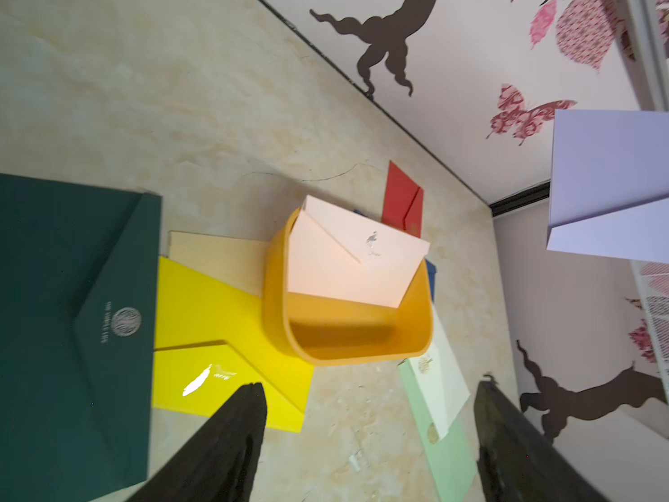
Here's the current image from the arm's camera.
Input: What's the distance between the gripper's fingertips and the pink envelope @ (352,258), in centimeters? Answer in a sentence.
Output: The straight-line distance between the gripper tips and the pink envelope @ (352,258) is 27.8cm.
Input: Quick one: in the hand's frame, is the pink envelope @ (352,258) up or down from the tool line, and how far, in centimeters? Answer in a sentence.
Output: For the arm to point straight at the pink envelope @ (352,258), its up/down shift in gripper coordinates is 11.0cm down.
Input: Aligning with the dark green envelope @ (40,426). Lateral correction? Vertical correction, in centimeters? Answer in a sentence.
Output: The sideways and vertical offset from the gripper's axis to the dark green envelope @ (40,426) is 21.8cm left and 11.4cm down.
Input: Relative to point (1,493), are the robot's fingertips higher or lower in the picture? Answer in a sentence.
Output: The robot's fingertips are higher in the picture.
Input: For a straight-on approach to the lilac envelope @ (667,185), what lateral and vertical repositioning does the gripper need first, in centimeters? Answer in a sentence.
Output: Before approaching the lilac envelope @ (667,185), the arm must first move 22.1cm right and 1.6cm up.
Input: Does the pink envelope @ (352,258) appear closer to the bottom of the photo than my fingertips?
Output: No.
